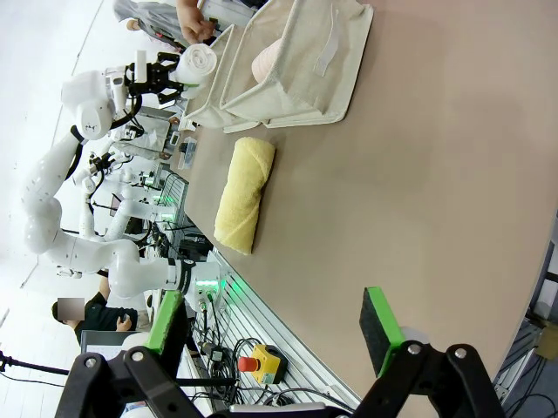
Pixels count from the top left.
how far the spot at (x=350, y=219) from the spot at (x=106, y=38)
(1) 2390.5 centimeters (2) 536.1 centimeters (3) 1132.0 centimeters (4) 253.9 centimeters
(2) 536.1 centimeters
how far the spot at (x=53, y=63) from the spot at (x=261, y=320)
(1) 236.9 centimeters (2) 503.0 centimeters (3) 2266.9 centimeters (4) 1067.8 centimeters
(2) 503.0 centimeters
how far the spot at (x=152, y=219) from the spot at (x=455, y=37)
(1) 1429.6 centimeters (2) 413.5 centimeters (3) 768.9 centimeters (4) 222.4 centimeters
(4) 222.4 centimeters
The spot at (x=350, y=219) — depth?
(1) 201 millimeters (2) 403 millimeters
(2) 403 millimeters
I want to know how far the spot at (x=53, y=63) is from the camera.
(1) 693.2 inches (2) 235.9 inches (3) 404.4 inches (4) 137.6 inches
(4) 137.6 inches
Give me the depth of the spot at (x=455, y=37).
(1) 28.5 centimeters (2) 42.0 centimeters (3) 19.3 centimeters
(1) 28.5 centimeters
